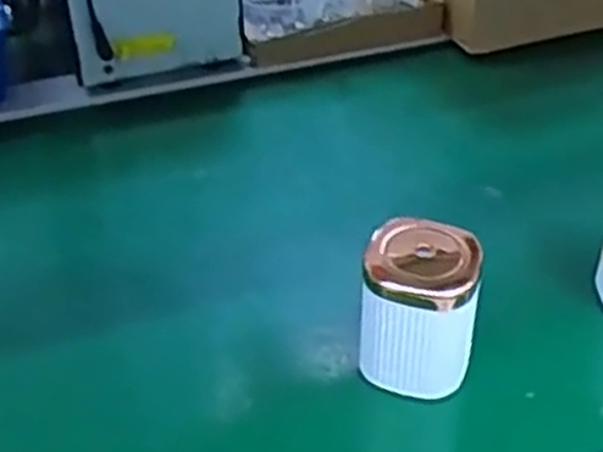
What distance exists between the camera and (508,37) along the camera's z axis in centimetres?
73.0

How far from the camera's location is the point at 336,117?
27.76 inches

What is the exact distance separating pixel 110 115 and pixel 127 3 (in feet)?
0.307

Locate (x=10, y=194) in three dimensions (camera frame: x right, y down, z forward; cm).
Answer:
(-21.8, -2.4, 70.4)

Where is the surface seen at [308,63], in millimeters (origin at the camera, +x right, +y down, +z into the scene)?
(6, -130, 739)

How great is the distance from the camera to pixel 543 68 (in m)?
0.722

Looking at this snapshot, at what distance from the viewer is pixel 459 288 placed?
0.436 m

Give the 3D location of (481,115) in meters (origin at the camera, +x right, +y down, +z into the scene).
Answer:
(0.135, -0.084, 0.688)

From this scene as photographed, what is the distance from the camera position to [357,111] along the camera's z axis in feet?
2.337

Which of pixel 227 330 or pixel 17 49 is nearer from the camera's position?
pixel 227 330

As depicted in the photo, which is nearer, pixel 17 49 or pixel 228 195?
pixel 228 195

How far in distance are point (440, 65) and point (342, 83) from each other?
8.1cm

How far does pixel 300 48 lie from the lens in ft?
2.396

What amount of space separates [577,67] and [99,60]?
1.201 feet

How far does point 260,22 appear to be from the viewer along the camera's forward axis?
29.59 inches

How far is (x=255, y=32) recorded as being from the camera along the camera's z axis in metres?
0.726

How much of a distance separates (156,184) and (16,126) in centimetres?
11.9

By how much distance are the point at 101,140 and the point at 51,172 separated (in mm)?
44

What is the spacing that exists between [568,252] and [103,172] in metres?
0.343

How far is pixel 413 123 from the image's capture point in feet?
2.262
